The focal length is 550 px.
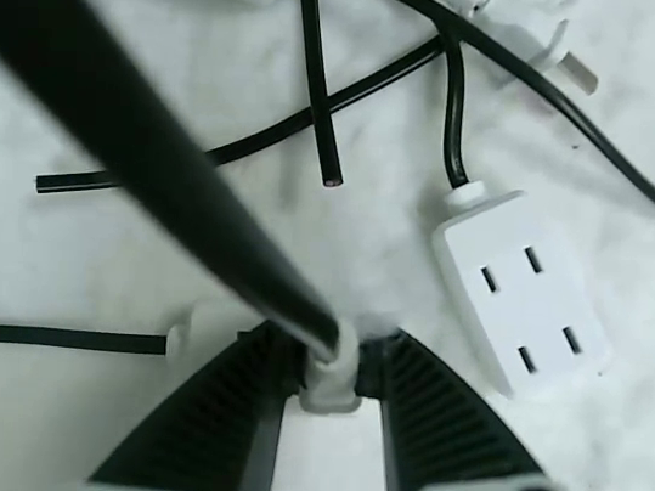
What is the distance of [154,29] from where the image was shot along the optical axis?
16.3 centimetres

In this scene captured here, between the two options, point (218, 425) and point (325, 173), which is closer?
point (218, 425)

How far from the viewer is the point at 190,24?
0.162 meters

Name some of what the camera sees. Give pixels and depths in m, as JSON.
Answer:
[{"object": "small white plug", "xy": [328, 382], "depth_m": 0.122}, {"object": "white outlet socket", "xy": [520, 292], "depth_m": 0.137}]

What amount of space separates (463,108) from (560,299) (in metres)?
0.057

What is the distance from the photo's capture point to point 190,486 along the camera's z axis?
81mm

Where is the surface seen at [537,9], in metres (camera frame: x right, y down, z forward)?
(0.057, -0.064, 0.150)

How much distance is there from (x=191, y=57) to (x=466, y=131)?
8.1 centimetres

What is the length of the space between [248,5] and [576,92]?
9.4cm

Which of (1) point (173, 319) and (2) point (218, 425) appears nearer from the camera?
(2) point (218, 425)

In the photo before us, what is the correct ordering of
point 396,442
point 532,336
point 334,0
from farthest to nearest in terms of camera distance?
point 334,0
point 532,336
point 396,442

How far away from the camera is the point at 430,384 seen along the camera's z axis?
0.357ft

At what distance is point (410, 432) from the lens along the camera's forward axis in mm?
96

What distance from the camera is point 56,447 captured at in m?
0.160

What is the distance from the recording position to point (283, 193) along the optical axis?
6.15 inches

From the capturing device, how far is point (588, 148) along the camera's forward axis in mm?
147

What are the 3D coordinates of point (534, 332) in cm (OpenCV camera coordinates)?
(5.1, 2.2, 13.6)

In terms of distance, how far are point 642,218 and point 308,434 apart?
0.107m
